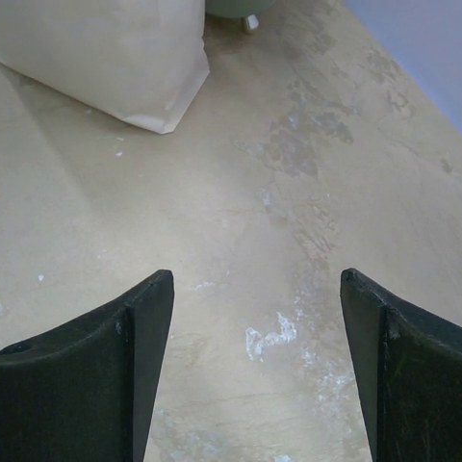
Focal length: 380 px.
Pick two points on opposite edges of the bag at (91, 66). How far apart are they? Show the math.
Actual size ≈ 23.5 cm
Endpoints: (9, 66), (208, 66)
Size in the image = 208 - 9 = 199 px
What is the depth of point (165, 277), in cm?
13.7
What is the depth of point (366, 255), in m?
0.468
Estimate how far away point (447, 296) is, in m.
0.471
